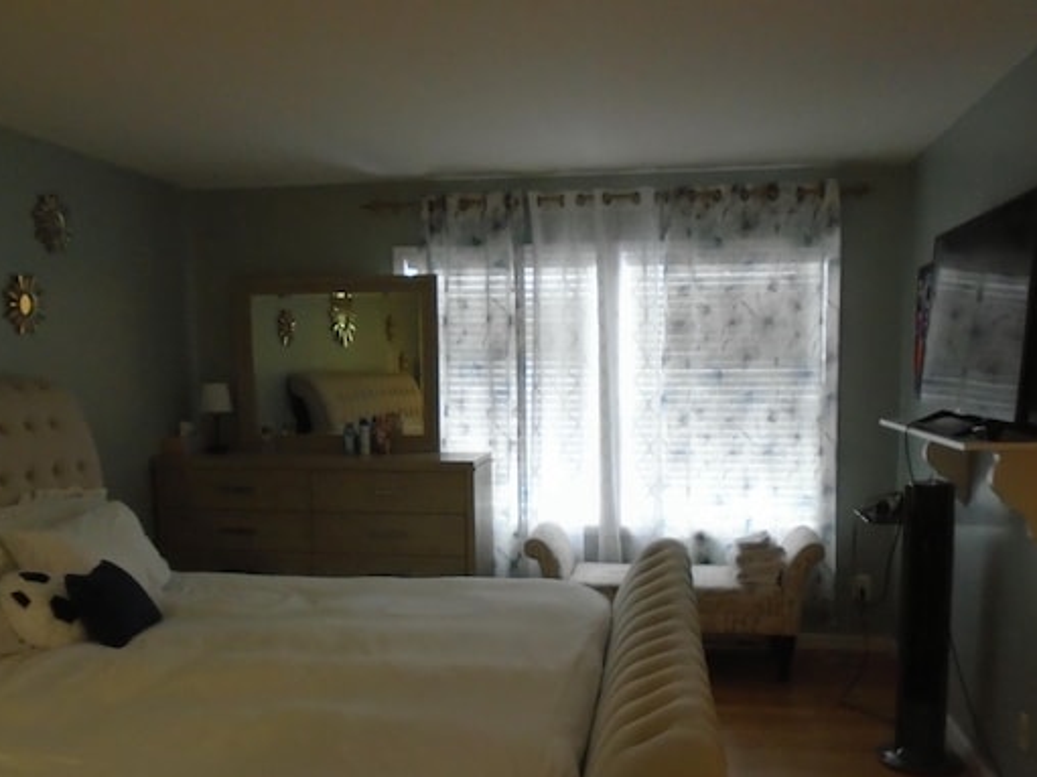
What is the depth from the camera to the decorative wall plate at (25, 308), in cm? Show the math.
Edge pixels: (20, 273), (23, 335)
Physical span parallel to the image plane ~ 24.3 cm
Span in pixels = sqrt((23 - 20)**2 + (335 - 273)**2) = 62 px
Focal length ~ 910 px
Distance = focal length * physical span / span in pixels = 910 * 24.3 / 62 = 356.7 cm
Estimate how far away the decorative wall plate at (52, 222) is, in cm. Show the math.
Edge pixels: (45, 192), (55, 253)
Physical span parallel to the image plane ~ 25.0 cm
Span in pixels = sqrt((55 - 45)**2 + (253 - 192)**2) = 62 px
Distance = focal length * physical span / span in pixels = 910 * 25.0 / 62 = 366.9 cm
